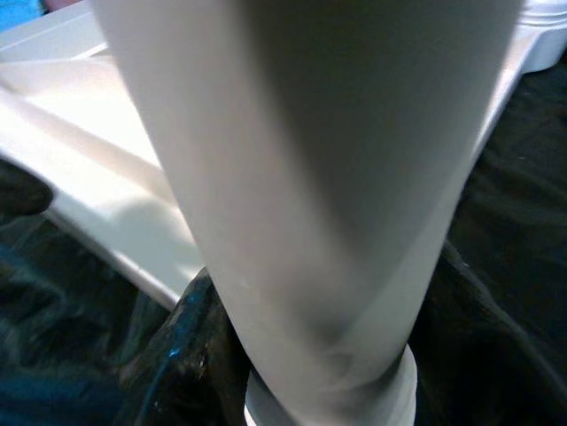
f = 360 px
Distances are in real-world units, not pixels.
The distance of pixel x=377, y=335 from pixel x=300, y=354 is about 13 mm.
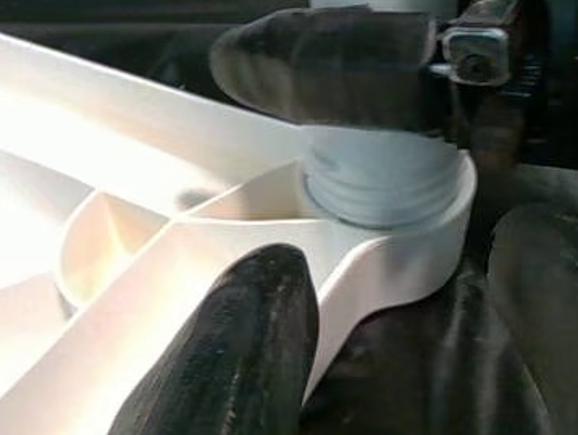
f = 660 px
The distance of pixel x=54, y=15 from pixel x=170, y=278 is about 190 mm.
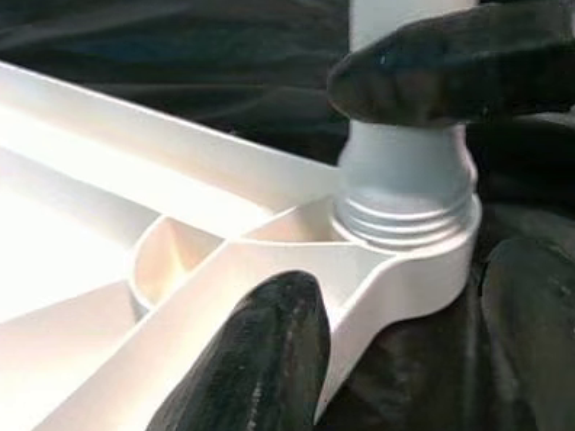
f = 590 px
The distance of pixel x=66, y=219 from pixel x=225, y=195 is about 60 mm.
